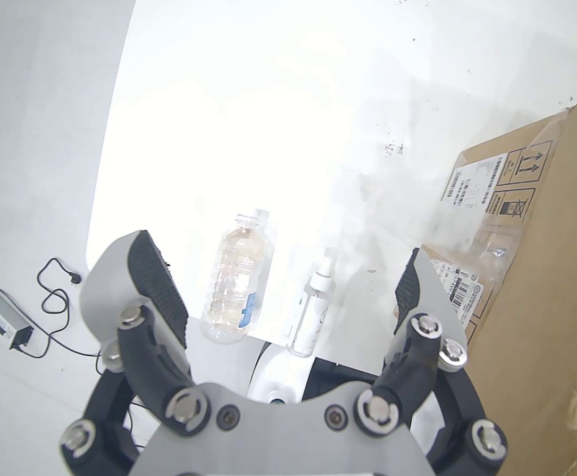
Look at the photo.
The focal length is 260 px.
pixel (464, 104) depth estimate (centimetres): 31.4
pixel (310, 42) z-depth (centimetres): 32.3
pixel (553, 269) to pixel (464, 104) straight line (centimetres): 27.2
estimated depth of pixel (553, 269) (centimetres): 13.3
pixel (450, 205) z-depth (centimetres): 30.0
